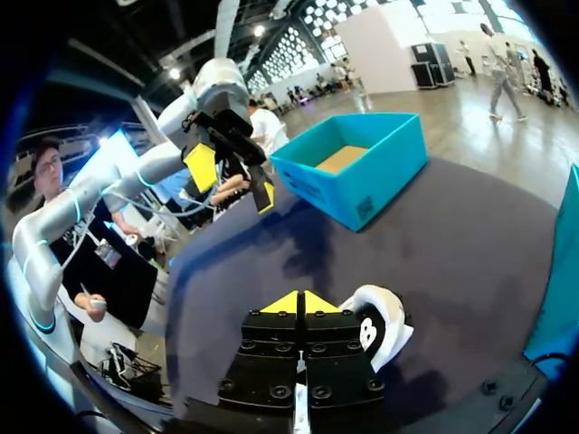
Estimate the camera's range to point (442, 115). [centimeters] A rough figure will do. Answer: 211 centimeters
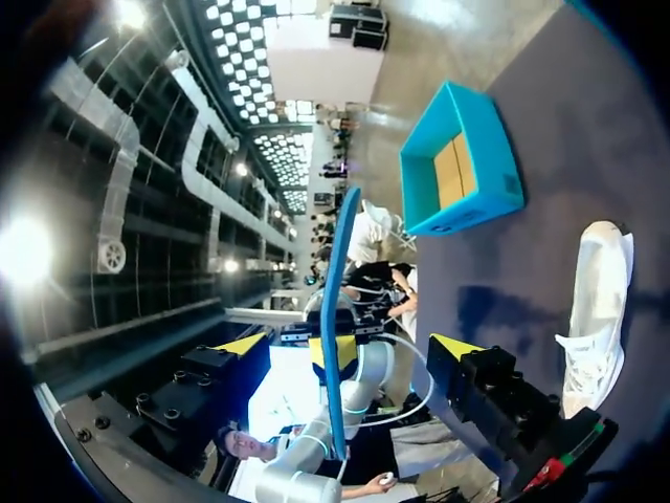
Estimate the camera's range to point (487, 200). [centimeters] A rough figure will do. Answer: 34 centimeters
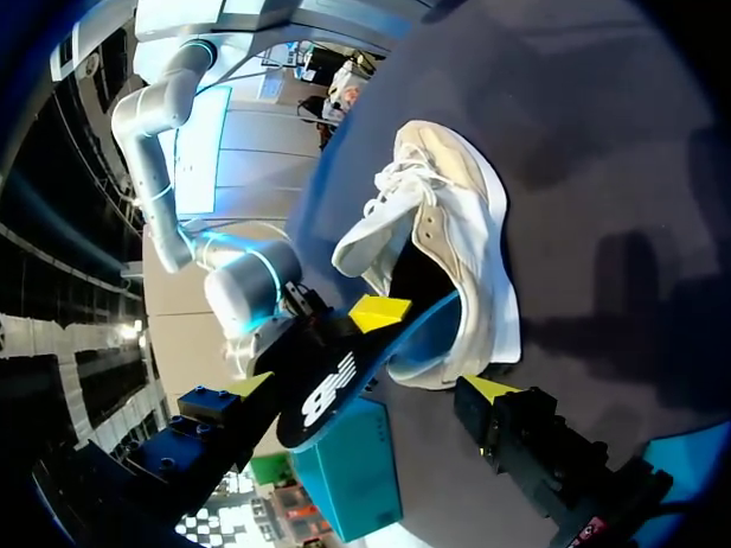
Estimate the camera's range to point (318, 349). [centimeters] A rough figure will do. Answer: 21 centimeters
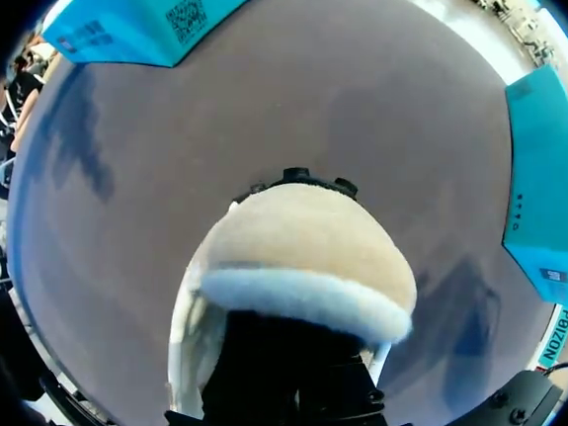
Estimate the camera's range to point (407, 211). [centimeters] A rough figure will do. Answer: 14 centimeters
